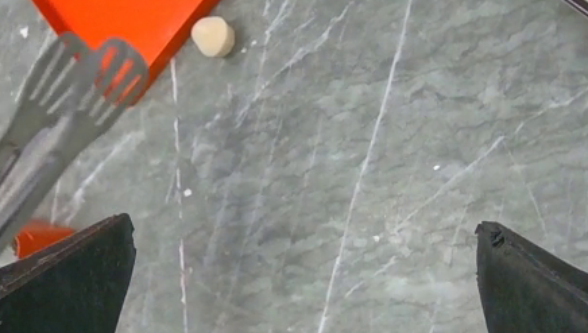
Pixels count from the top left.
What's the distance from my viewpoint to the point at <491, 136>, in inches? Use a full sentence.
From the viewpoint of this photo, the point at <491, 136> is 14.6 inches away.
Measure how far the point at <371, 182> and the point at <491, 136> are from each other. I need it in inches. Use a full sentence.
A string stretched from the point at <371, 182> to the point at <491, 136> would measure 3.4 inches.
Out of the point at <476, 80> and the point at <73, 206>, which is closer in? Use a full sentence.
Weighing the point at <476, 80> against the point at <73, 206> for camera distance, the nearer is the point at <476, 80>.
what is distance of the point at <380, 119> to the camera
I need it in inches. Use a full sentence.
The camera sees the point at <380, 119> at a depth of 16.0 inches.
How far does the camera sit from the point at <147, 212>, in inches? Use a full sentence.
The image puts the point at <147, 212> at a depth of 19.5 inches.
